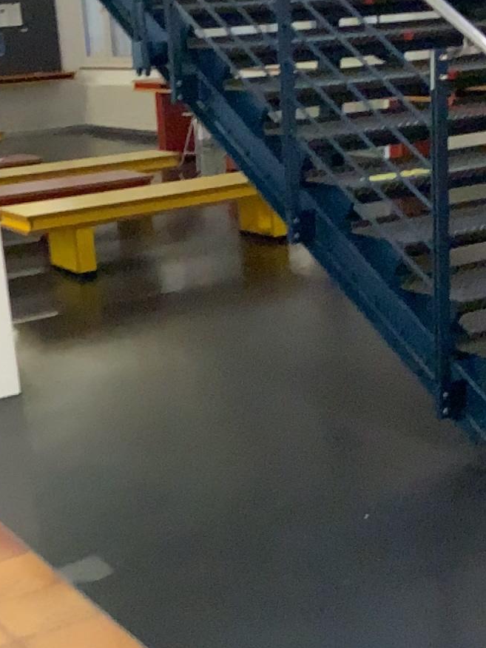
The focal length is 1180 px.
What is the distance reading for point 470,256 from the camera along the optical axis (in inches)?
175

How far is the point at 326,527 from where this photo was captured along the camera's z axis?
3564mm

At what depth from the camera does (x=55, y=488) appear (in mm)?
4015

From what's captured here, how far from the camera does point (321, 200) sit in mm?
4755

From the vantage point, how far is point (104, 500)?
12.7 ft

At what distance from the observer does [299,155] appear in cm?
478
